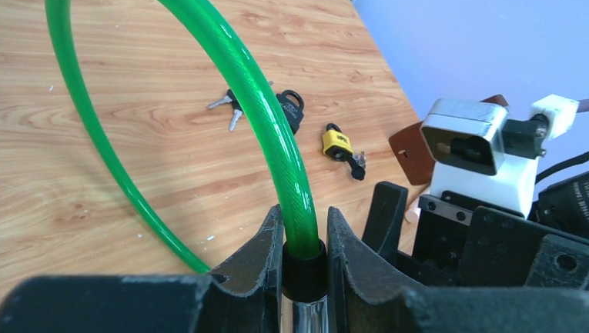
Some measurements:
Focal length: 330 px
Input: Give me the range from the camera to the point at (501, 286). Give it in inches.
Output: 6.8
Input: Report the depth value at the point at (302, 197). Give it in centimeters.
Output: 12.2
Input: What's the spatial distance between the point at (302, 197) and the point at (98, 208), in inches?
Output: 10.7
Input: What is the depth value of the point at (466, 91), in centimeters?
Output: 73.9
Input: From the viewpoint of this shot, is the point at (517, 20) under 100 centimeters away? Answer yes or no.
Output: Yes
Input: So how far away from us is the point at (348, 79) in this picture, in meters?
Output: 0.670
